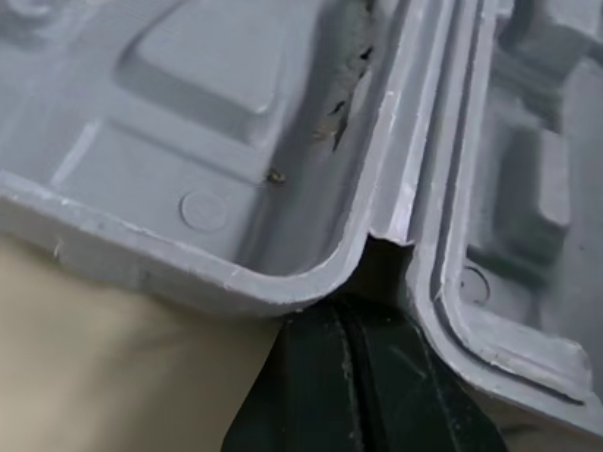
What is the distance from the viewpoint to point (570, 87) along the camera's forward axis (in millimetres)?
140

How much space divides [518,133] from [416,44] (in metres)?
0.03

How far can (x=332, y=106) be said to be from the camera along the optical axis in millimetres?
109

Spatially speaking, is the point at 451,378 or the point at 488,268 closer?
the point at 451,378

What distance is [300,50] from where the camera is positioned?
4.56 inches

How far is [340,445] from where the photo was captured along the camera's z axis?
0.192 feet

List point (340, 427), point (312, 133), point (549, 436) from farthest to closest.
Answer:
point (312, 133) > point (549, 436) > point (340, 427)

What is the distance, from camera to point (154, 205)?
0.09 m

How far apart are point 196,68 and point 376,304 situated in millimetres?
50

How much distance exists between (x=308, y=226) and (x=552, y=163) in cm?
5.7

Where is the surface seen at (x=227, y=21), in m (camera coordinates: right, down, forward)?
(-0.014, -0.038, 0.109)

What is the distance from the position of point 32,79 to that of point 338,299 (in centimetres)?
6.0

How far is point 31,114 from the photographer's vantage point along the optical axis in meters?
0.09

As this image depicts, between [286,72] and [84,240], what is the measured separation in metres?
0.05

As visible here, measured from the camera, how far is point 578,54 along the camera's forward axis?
0.14 metres

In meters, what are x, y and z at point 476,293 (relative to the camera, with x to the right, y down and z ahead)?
(0.032, 0.012, 0.105)

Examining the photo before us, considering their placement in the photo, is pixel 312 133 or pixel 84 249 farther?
pixel 312 133

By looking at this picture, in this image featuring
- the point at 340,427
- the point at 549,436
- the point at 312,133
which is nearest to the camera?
the point at 340,427

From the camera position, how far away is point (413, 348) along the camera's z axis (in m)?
0.07

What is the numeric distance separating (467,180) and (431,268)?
0.061 ft

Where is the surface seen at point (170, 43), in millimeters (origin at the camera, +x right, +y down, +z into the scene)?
(-22, -31, 100)

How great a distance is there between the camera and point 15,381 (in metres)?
0.08
